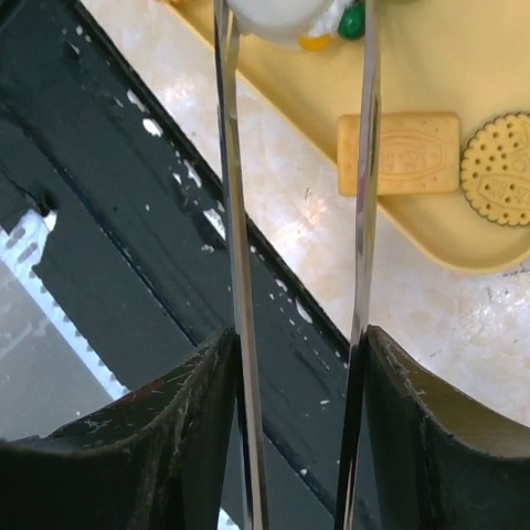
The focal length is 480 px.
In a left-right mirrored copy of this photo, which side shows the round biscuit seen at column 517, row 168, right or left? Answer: Left
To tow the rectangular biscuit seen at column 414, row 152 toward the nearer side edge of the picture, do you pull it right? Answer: Yes
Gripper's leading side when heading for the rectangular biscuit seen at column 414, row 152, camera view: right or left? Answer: Right
